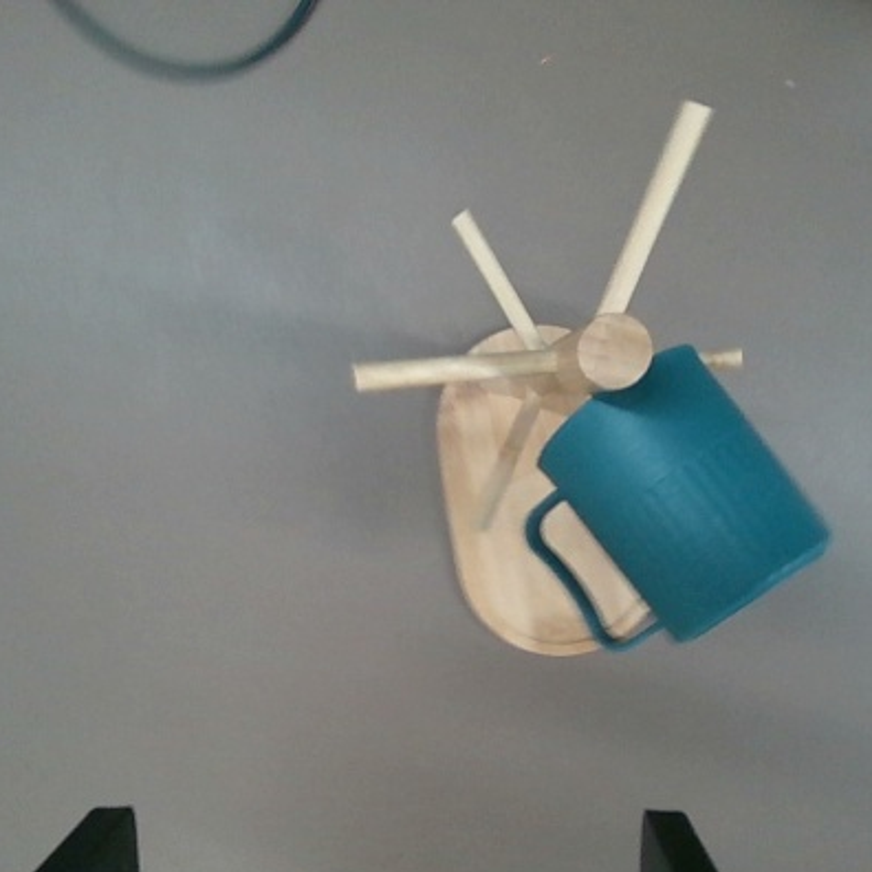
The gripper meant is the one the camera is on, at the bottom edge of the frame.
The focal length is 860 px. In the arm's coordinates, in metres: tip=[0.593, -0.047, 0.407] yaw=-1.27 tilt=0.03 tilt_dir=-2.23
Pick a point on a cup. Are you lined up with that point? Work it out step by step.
Cup: at (663, 467)
Spot straight below the gripper: (416, 559)
Error right in the image ≈ 0.094 m
Error up in the image ≈ 0.069 m
Image right, in the arm's axes = (cos(yaw), sin(yaw)) = (cos(-1.27), sin(-1.27)) = (0.296, -0.955)
Image up, in the arm's axes = (-sin(yaw), cos(yaw)) = (0.955, 0.296)
Move = error right × image right + error up × image up = 0.094 × (0.296, -0.955) + 0.069 × (0.955, 0.296) = (0.094, -0.069) m
Target = tip + move = (0.593, -0.047) + (0.094, -0.069) = (0.687, -0.116) m
Length of the move = √(0.094² + (-0.069)²) = 0.117 m
Lined up (within 0.02 m)? 0.117 ≥ 0.02, so no
